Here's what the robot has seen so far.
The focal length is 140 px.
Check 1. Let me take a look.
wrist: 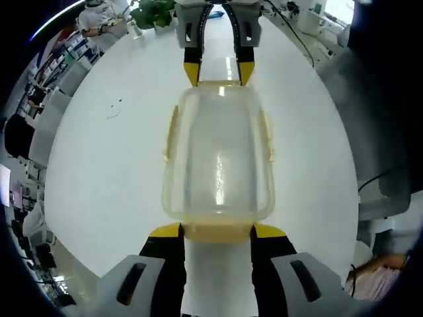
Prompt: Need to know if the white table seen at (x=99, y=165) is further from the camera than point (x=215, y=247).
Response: yes

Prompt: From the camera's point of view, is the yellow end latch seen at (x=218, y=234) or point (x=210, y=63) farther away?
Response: Point (x=210, y=63) is further.

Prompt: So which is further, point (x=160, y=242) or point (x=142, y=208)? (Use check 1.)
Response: Point (x=142, y=208) lies farther out.

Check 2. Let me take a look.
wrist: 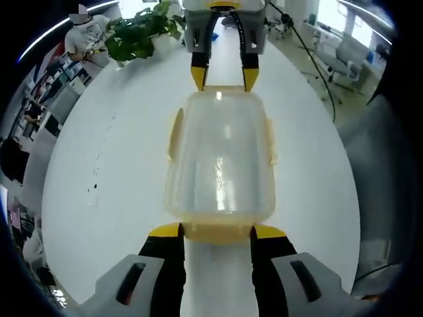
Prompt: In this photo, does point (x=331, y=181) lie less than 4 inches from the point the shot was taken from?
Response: no

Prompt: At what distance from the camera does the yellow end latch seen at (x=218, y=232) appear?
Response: About 4.4 inches.

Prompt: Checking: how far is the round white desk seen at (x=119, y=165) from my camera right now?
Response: Looks like 10.0 inches.

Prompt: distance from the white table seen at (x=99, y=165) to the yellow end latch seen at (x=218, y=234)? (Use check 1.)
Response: Roughly 12.8 inches in a straight line.

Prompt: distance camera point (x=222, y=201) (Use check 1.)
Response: Roughly 7.2 inches from the viewpoint.

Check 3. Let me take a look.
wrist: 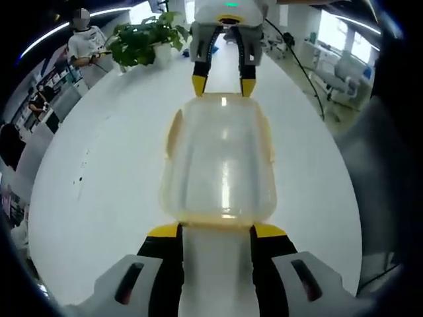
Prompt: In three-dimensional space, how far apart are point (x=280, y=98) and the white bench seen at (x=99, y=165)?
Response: About 18.3 inches.

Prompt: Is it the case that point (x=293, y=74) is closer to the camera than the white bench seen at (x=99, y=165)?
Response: no

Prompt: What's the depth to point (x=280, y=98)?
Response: 12.4 inches.

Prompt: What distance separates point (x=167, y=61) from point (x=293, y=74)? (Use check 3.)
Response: Approximately 105.5 inches.

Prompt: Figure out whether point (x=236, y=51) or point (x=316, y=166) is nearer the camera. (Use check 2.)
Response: Point (x=316, y=166) is nearer.

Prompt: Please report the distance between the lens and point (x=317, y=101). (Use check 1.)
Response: It's roughly 10.0 inches from the lens.

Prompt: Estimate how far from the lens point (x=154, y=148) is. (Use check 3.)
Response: 9.5 inches, roughly.

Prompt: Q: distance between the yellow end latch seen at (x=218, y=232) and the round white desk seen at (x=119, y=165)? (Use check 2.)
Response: Just about 10.3 inches.

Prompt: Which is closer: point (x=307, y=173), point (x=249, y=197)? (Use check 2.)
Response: Point (x=249, y=197) is nearer.

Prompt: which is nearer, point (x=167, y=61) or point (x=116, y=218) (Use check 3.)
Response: Point (x=116, y=218) is closer.

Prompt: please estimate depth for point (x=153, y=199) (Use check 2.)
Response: Maybe 8.6 inches.

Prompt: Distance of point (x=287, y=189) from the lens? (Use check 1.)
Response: Roughly 8.1 inches.

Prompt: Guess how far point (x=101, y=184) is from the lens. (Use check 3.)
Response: About 8.0 inches from the camera.

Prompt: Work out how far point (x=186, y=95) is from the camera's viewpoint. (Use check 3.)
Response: 13.2 inches from the camera.

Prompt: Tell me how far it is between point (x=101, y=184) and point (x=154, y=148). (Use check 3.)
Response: It's about 5.3 inches.

